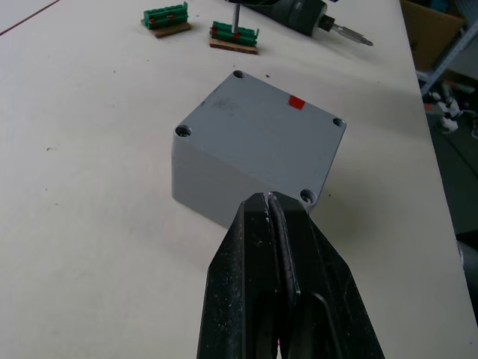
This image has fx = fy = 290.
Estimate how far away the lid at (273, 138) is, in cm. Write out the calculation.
Real size: about 7.5 cm
Opposite edges: (201, 103), (330, 166)
Size in pixels = sqrt((330 - 201)^2 + (166 - 103)^2) = 144 px
Depth = focal length * real size / size in pixels = 290 * 7.5 / 144 = 15.1 cm
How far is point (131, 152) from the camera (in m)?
0.196
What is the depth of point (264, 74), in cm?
28.2
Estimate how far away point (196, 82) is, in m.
0.253
